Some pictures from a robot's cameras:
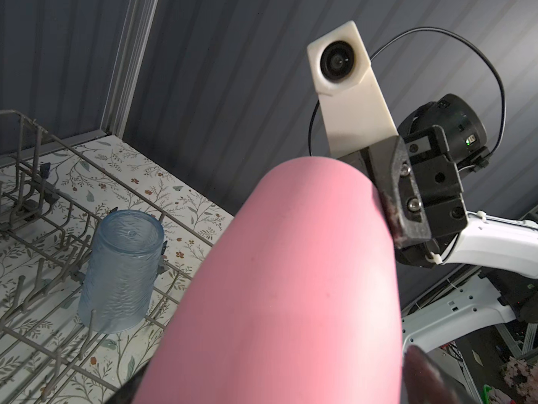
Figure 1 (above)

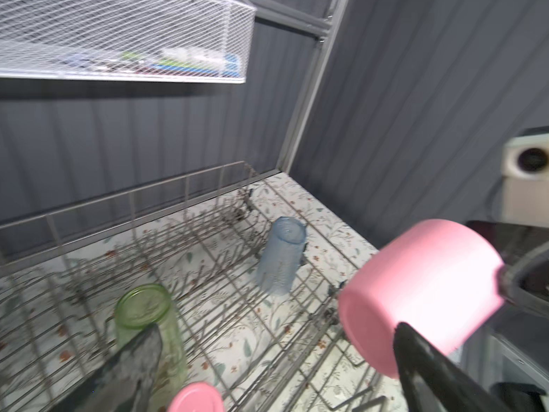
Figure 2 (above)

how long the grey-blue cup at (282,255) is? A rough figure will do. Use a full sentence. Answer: The true length of the grey-blue cup at (282,255), not its pixel size, is 153 mm.
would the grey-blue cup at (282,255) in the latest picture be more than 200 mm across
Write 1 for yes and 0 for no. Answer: 0
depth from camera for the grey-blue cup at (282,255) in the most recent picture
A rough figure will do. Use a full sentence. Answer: Relative to the camera, the grey-blue cup at (282,255) in the most recent picture sits at a depth of 427 mm.
